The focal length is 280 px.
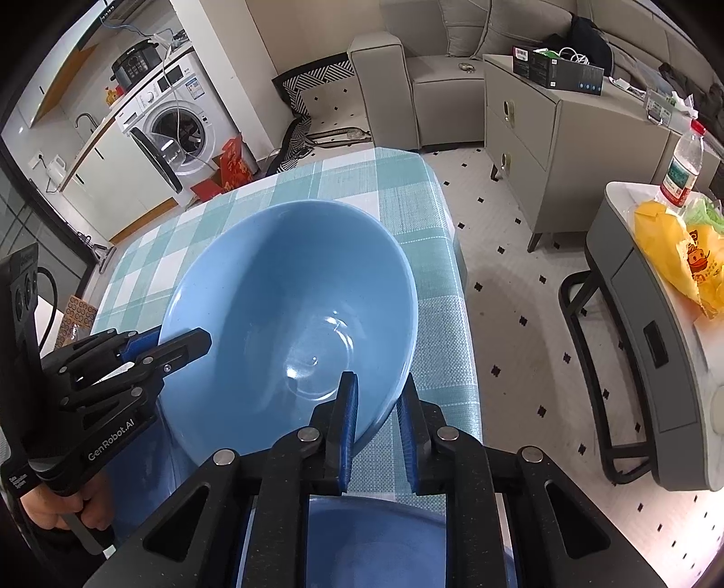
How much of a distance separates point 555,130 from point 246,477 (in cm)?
61.7

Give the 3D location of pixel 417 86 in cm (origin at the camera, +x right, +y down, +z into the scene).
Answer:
(15.2, -82.1, 74.9)

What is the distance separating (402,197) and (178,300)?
24.0cm

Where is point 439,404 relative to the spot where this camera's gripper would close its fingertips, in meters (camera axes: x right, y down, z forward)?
(0.044, 0.027, 0.055)

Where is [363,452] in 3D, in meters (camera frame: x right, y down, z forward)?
(-0.009, 0.099, 0.179)

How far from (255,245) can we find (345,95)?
176.1 cm

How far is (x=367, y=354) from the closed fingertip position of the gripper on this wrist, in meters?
0.051

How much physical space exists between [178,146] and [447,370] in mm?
1506

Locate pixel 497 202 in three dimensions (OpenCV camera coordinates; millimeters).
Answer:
(420, -378, 831)

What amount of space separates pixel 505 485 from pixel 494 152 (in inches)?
36.77

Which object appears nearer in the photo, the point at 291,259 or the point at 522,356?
the point at 291,259

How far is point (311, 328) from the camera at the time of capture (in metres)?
0.208

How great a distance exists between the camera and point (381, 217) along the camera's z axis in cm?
27.8

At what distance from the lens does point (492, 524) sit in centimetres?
4.3

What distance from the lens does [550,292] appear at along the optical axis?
651 millimetres

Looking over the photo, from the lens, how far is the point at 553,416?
20.29 inches

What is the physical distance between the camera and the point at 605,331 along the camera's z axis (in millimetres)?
557

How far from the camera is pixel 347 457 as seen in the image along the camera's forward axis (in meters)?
0.071

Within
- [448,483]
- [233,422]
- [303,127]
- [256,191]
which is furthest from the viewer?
[303,127]

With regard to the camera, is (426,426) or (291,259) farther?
(291,259)

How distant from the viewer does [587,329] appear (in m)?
0.574

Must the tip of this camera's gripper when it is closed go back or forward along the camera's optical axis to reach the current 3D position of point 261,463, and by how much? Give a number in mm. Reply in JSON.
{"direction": "back", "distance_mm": 61}

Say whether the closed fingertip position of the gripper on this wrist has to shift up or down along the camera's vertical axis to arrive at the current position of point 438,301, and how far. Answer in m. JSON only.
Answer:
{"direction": "up", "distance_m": 0.046}

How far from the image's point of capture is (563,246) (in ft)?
2.304

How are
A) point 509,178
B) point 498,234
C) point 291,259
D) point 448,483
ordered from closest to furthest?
point 448,483 < point 291,259 < point 509,178 < point 498,234

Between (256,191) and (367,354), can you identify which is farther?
(256,191)

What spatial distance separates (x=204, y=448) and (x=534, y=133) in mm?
721
